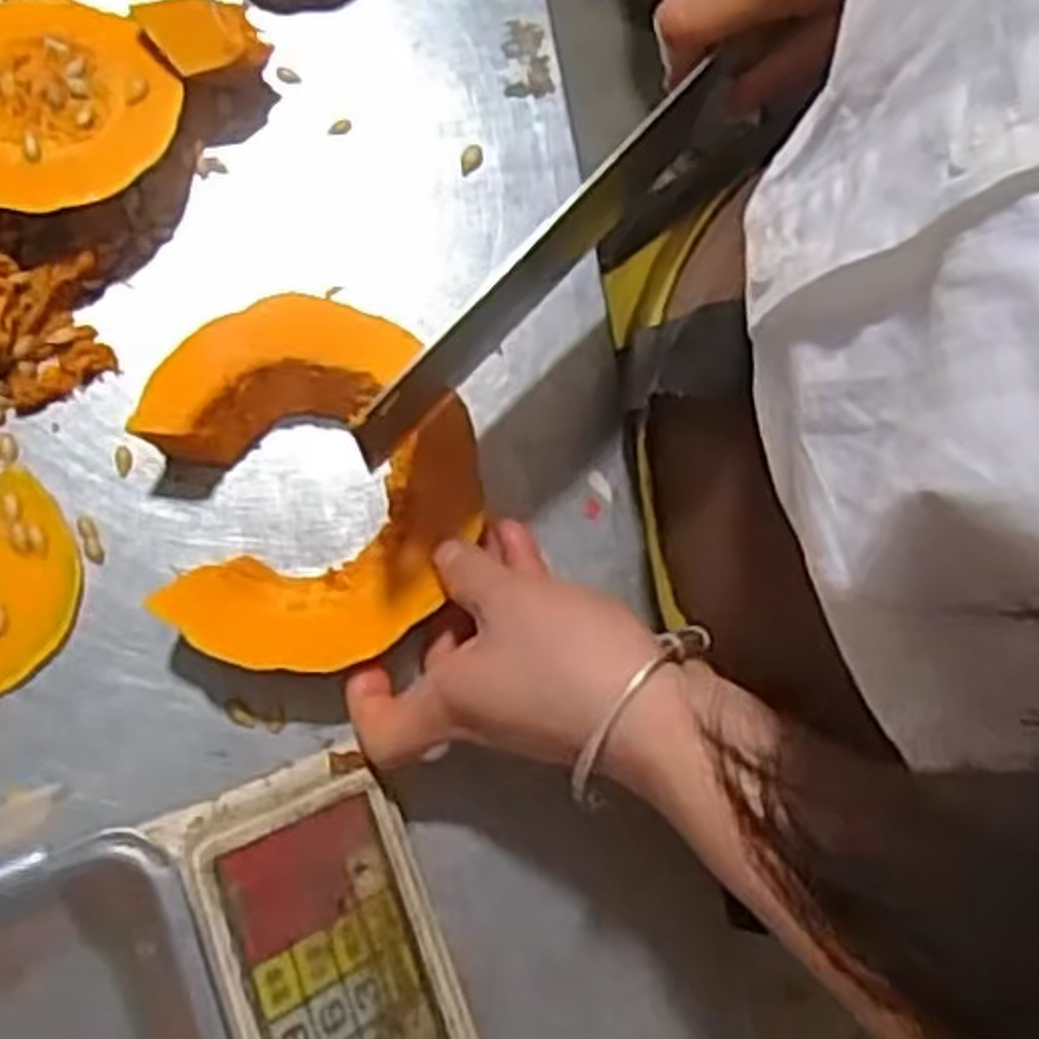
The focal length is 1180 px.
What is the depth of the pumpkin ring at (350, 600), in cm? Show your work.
Edge pixels: (307, 295), (307, 678)
Actual size ~ 15.1 cm
Size in pixels = 678 - 295 = 383 px
Depth = focal length * actual size / size in pixels = 1180 * 15.1 / 383 = 46.5 cm
